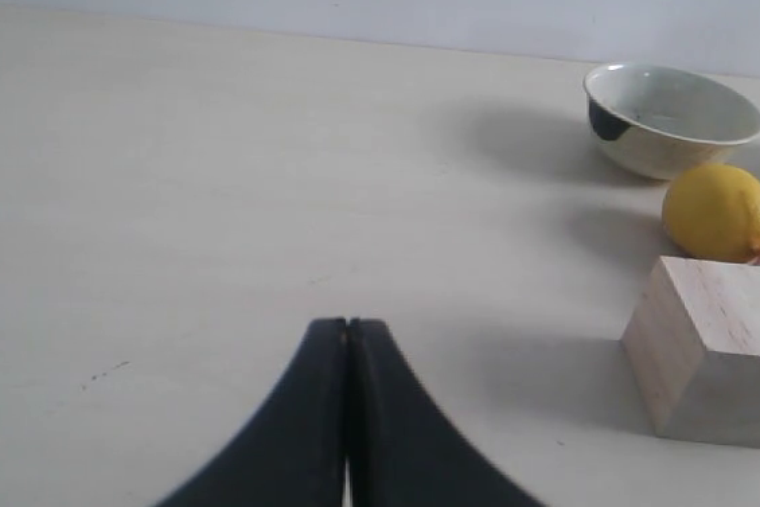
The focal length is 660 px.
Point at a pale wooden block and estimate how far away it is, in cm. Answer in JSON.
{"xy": [713, 350], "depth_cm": 27.2}
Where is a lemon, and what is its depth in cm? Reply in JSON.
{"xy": [720, 213], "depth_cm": 38.4}
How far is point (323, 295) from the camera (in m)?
0.373
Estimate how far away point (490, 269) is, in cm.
39.9
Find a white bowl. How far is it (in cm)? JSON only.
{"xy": [673, 119], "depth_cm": 53.7}
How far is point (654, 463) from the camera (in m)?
0.296
